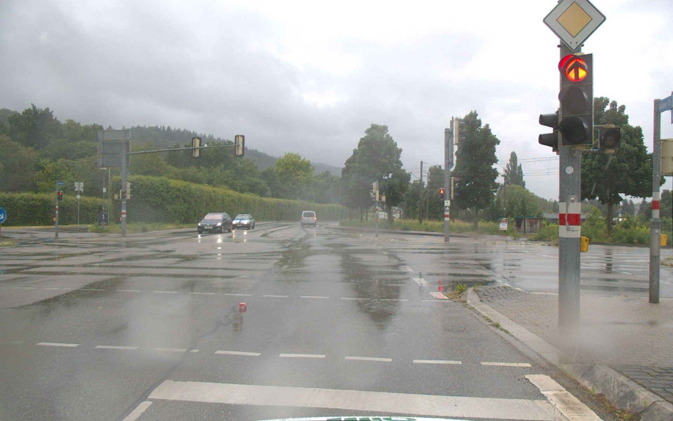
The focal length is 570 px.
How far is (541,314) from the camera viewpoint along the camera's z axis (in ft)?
27.7

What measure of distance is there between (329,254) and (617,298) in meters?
11.1

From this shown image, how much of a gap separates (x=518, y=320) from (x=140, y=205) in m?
44.7

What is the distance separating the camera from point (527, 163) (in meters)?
7.95

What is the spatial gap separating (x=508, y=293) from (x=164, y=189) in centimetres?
4366

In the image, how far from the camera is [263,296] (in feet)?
32.9

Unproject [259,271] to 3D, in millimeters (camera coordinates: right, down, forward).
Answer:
(-2052, 1529, 14141)

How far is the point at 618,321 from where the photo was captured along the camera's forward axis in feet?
26.3

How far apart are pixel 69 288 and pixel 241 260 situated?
6542 millimetres

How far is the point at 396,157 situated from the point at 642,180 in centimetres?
2173

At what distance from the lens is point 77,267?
1463 centimetres

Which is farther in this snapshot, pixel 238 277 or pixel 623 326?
pixel 238 277

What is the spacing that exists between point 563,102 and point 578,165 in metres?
33.4

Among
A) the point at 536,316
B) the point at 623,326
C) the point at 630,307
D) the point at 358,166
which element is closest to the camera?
the point at 623,326

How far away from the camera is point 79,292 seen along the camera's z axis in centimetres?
1065

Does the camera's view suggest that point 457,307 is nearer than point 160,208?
Yes

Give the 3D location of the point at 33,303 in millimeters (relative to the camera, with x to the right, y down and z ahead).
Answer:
(-4942, 1478, 9074)

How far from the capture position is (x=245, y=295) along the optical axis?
1017 cm

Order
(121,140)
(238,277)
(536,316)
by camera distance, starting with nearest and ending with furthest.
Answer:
(536,316) → (238,277) → (121,140)

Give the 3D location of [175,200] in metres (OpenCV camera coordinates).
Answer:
(-15.12, -0.57, 51.25)

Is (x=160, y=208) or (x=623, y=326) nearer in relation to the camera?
(x=623, y=326)

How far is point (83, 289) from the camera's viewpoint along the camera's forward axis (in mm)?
10770

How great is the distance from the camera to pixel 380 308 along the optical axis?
893cm
